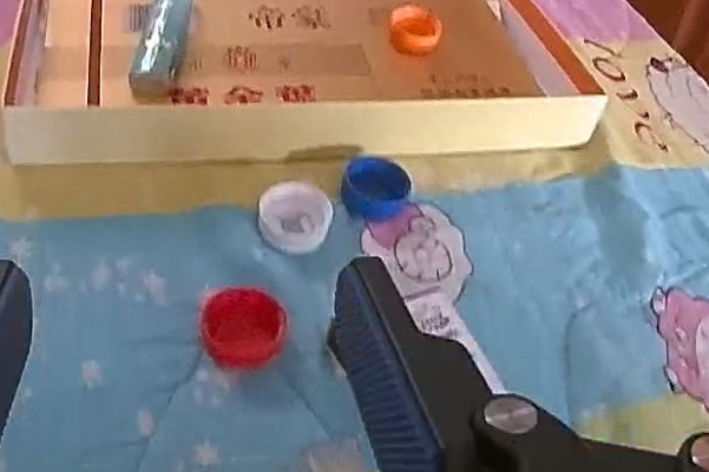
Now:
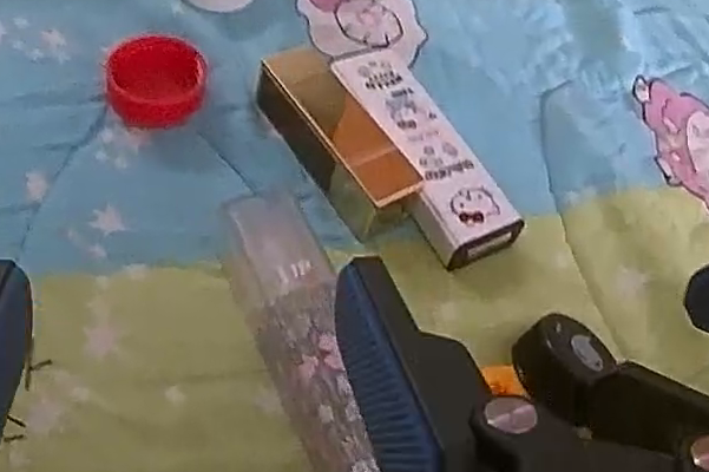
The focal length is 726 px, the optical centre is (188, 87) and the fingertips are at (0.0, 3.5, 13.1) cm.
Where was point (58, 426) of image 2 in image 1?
out of view
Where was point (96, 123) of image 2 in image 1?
[193, 365]
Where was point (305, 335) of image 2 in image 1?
out of view
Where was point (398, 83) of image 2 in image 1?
[445, 325]
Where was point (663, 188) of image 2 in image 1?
[668, 396]
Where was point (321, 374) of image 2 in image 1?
out of view
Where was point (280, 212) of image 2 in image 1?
[347, 453]
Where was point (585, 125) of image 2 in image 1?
[604, 345]
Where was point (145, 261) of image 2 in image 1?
out of view
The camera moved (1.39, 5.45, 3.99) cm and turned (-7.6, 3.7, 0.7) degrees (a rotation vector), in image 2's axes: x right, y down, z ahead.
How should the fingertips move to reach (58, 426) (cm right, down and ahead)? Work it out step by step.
Match in image 1: out of view, so can't triangulate
Depth by eye ≈ 14.6 cm
Right of the camera ≈ -2.9 cm
Down from the camera ≈ 7.5 cm
Offset = (right, down, depth) - fingertips = (-2.9, 7.5, 14.6) - (0.0, 3.5, 13.1) = (-2.9, 4.0, 1.5) cm
Between the fingers? no
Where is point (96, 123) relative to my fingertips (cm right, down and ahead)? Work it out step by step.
Match in image 1: (193, 365)
Lens distortion: too large to triangulate
Depth by eye ≈ 21.4 cm
Right of the camera = (x - centre x) · depth / focal length = (96 - 188) · 21.4 / 726 = -2.7 cm
Down from the camera = (y - centre y) · depth / focal length = (123 - 87) · 21.4 / 726 = 1.1 cm
Offset = (right, down, depth) - fingertips = (-2.7, 1.1, 21.4) - (0.0, 3.5, 13.1) = (-2.7, -2.4, 8.3) cm
Between the fingers? no
